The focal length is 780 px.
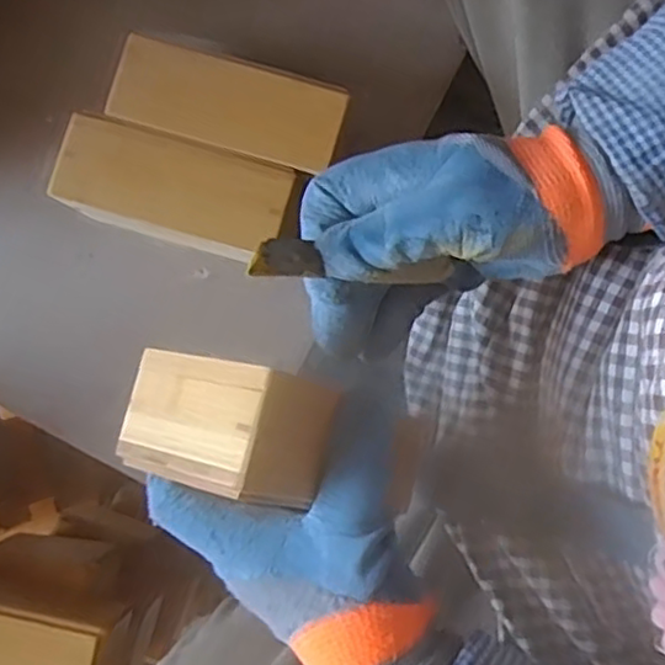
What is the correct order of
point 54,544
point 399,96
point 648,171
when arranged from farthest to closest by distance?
point 54,544, point 399,96, point 648,171

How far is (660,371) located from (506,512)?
0.665 ft

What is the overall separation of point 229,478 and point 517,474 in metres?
0.20

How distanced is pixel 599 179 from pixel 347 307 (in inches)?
4.71

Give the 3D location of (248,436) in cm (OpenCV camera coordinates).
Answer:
(-3.2, 3.9, 29.8)

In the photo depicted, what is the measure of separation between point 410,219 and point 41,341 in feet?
0.92

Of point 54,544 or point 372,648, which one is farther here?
point 54,544

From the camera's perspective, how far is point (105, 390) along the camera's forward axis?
492mm

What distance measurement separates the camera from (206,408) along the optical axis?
1.030ft

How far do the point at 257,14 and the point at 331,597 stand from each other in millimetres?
347

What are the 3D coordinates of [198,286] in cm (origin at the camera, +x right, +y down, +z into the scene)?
(-8.2, -2.9, 48.4)

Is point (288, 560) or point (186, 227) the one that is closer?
point (288, 560)

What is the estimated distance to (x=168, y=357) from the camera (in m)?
0.33

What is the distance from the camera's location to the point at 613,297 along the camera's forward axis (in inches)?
14.56

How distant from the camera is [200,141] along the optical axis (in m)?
0.41

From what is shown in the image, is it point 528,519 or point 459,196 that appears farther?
point 528,519

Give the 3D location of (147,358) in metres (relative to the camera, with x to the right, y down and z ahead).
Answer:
(-0.079, 0.011, 0.340)

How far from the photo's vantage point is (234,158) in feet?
1.34

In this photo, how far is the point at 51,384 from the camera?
0.49 m

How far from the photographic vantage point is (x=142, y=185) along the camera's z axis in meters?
0.41

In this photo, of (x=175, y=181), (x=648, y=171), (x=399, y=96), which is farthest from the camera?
(x=399, y=96)

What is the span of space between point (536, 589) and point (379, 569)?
14.5cm

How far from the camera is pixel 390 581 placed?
31.9cm
